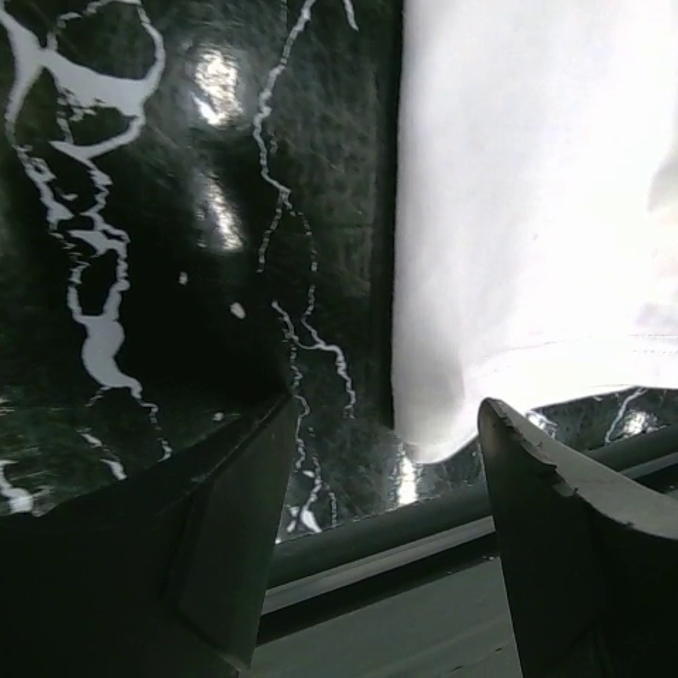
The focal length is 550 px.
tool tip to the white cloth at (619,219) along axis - 6 cm
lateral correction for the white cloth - Right
